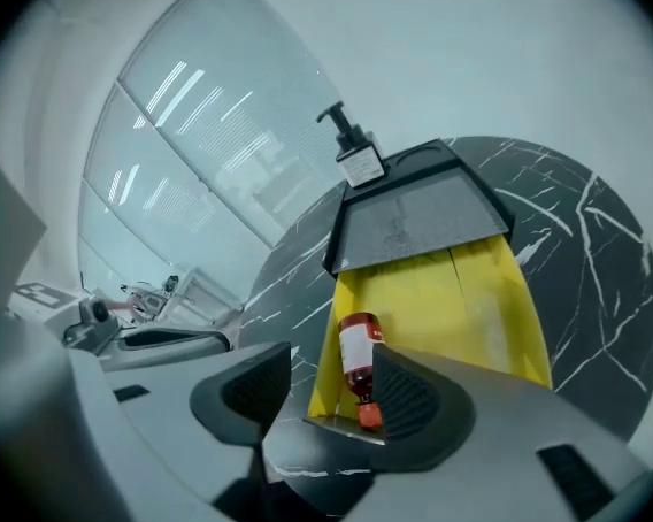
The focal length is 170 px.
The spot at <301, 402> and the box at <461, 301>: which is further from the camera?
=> the spot at <301, 402>
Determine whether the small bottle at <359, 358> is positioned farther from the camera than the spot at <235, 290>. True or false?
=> false
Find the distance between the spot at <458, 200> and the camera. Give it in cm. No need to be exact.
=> 17 centimetres
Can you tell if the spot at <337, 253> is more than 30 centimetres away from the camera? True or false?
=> false
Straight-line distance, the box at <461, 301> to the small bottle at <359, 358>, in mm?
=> 126 millimetres
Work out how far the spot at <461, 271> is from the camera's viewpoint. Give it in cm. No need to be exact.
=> 17 centimetres
